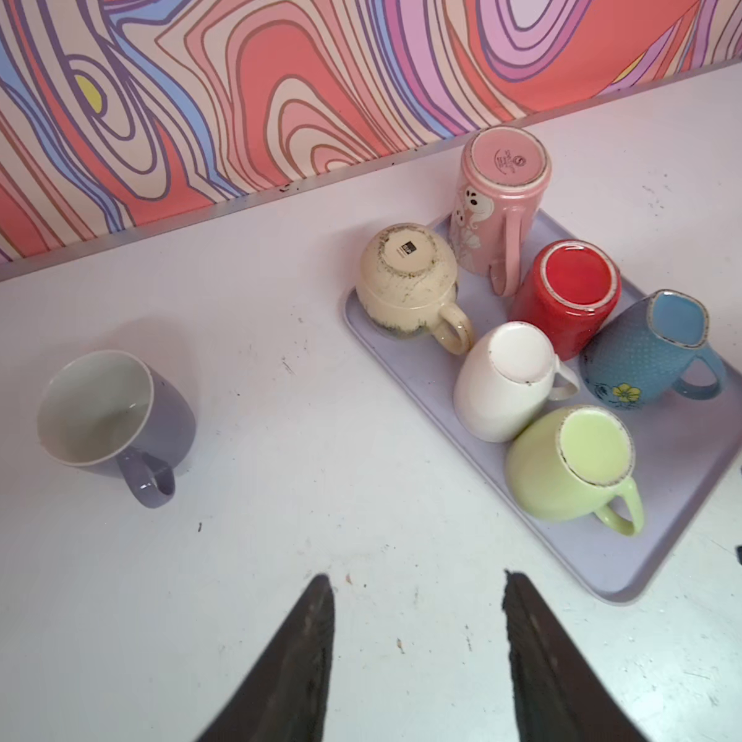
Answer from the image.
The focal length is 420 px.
In normalised coordinates running from -1 at the right edge to +1 at the left edge, is the purple-grey mug's horizontal coordinate negative or positive?
a) negative
b) positive
b
Which way should the gripper move sideways to bump into the purple-grey mug, left or right, from the camera's view?
a) left
b) right
a
